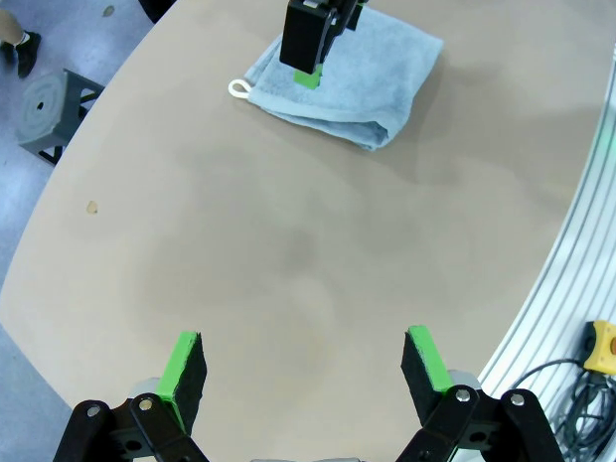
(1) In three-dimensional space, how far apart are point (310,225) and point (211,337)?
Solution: ~16.3 centimeters
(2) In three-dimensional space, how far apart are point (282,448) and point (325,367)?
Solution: ~11.2 centimeters
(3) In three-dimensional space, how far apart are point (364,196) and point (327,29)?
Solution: ~19.3 centimeters
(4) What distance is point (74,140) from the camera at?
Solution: ~41.1 centimeters
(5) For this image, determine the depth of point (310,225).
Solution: ~37.6 centimeters
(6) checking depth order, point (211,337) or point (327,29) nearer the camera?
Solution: point (327,29)
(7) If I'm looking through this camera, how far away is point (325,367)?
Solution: ~36.0 centimeters
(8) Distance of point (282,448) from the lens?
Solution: ~35.3 centimeters
